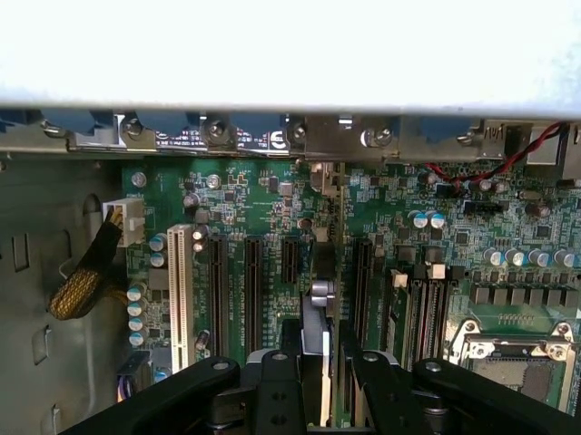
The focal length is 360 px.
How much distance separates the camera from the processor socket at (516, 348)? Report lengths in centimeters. It's 21.1 cm away.
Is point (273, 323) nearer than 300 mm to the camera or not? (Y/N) Y.
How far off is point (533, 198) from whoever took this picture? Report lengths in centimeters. That's 19.7 cm.
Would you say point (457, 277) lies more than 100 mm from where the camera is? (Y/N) Y.
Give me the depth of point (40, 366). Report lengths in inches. 5.9 in from the camera.
